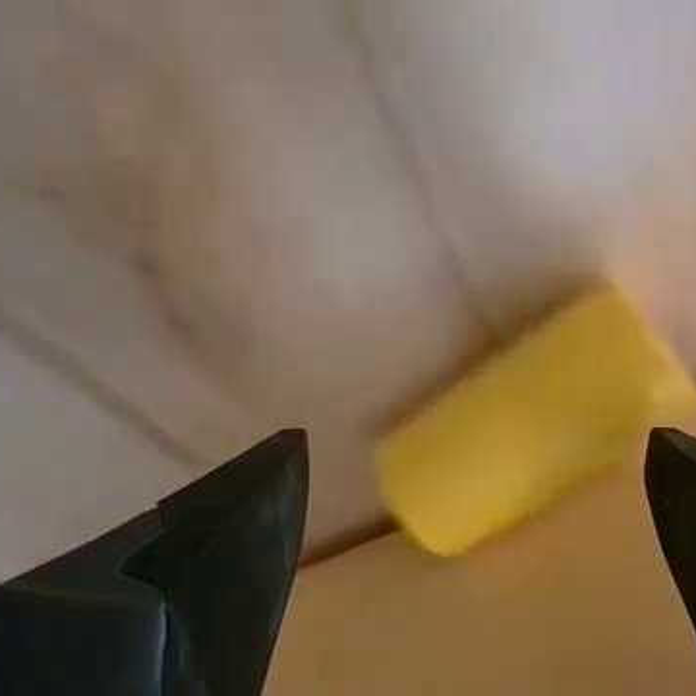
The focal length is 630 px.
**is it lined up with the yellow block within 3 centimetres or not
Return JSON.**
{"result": true}

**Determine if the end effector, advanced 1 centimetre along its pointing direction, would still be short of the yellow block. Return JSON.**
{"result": true}

